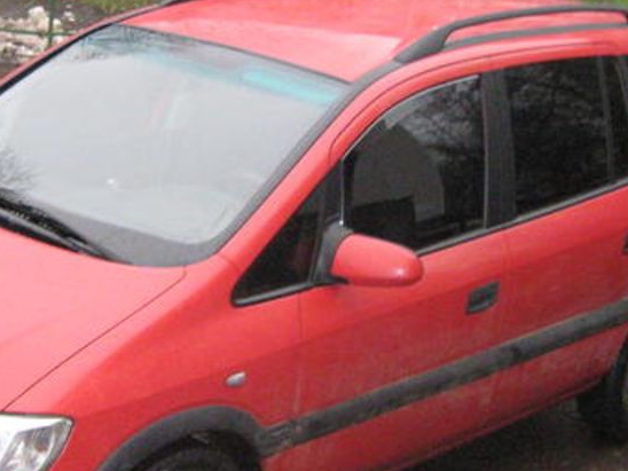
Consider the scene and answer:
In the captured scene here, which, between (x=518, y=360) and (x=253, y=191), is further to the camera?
(x=518, y=360)

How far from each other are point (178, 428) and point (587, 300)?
2.02 meters

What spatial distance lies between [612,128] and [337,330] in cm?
173

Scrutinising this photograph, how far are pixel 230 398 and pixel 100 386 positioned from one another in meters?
0.45

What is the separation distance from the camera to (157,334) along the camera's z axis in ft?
12.4

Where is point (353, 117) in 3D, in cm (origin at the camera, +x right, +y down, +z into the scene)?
(12, -36, 439)

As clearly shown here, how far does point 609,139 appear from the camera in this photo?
17.8 feet

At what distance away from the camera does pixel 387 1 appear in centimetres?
548

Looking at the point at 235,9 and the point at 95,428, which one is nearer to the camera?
the point at 95,428

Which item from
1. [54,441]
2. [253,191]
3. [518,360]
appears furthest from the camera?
[518,360]

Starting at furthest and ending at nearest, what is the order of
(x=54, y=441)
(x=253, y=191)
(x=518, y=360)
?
1. (x=518, y=360)
2. (x=253, y=191)
3. (x=54, y=441)

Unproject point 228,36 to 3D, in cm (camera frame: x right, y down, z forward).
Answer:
(-29, -67, 486)

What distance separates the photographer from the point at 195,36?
192 inches

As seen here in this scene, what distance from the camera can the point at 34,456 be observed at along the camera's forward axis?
11.6ft

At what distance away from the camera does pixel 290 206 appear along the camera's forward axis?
164 inches

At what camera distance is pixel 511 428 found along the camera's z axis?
19.8 ft

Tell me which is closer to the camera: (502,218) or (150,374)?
(150,374)

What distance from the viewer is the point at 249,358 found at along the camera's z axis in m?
3.99

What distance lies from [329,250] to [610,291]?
1597 millimetres

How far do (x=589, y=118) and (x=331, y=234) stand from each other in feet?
5.06

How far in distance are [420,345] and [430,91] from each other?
2.69ft

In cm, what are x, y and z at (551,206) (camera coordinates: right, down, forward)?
(82, -10, 509)

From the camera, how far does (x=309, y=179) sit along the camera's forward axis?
423cm
